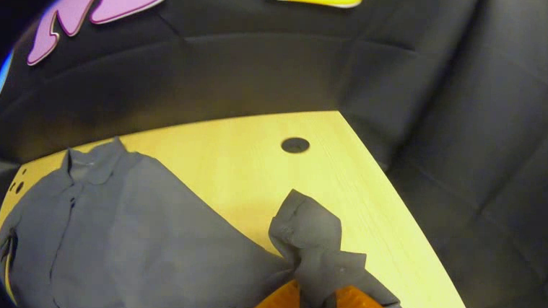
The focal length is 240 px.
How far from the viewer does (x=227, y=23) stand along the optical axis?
13.13 inches

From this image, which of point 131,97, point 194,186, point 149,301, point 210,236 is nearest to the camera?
point 149,301

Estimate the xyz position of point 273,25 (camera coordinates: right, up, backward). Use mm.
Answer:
(-12, 258, -351)

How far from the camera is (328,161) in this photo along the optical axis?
0.387 m

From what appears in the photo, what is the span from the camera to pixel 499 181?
29.8 centimetres

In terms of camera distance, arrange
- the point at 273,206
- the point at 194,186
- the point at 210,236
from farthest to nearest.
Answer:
the point at 194,186 > the point at 273,206 > the point at 210,236

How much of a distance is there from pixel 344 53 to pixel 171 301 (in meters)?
0.524

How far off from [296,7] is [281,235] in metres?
0.392

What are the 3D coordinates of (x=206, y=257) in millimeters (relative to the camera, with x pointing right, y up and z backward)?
(-78, -124, -224)

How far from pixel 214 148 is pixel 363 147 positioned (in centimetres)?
28.4

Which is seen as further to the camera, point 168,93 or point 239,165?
point 168,93

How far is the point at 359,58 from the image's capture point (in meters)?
0.422

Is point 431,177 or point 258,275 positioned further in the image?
point 431,177

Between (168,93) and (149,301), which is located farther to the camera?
(168,93)

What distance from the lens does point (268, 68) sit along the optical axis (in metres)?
0.428

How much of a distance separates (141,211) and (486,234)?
655 millimetres

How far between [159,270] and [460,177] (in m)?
0.569

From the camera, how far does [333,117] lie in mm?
521

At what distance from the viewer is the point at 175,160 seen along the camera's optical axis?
1.331ft

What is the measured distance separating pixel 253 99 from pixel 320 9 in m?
0.254

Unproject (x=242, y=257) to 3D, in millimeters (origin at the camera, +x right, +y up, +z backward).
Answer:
(-38, -126, -229)

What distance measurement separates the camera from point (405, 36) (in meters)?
0.368

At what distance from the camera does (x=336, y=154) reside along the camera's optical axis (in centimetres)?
40.5
